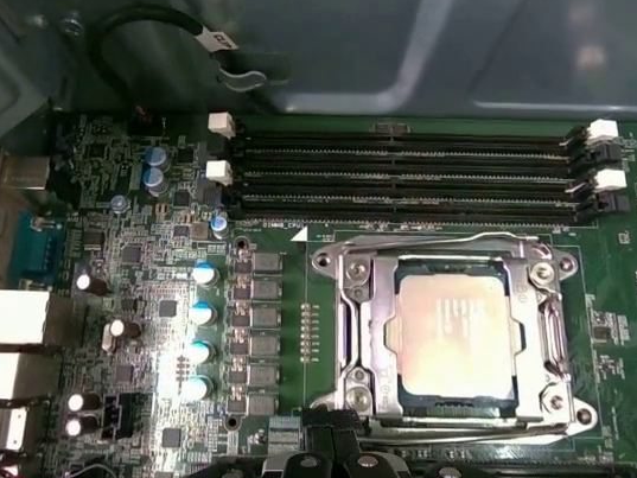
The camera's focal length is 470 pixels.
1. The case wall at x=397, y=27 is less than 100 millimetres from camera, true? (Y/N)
N
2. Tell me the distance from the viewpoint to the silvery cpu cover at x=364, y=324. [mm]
The silvery cpu cover at x=364, y=324 sits about 171 millimetres away.
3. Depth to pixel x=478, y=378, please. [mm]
Depth: 165 millimetres.
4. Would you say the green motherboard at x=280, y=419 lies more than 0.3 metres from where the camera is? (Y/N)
N
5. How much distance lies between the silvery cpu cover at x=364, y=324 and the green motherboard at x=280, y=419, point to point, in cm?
4.5 centimetres or so.
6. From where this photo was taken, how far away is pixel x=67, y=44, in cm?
About 15.0 centimetres from the camera.
